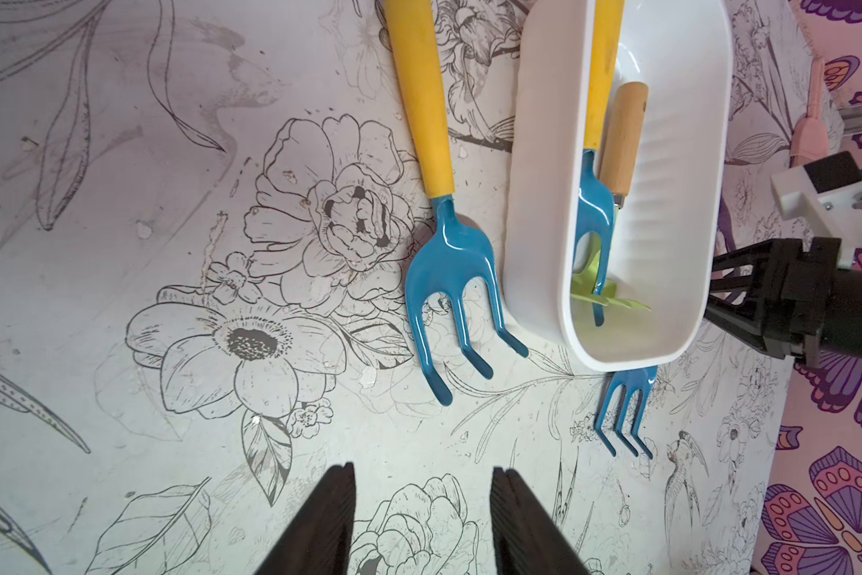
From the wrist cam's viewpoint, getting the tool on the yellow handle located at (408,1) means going up.
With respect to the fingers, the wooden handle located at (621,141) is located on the right.
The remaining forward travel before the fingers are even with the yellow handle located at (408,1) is 163 millimetres.
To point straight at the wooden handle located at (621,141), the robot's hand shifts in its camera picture up.
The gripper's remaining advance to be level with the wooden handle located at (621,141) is 233 millimetres.
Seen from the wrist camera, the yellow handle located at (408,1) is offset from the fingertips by 8 millimetres to the left.
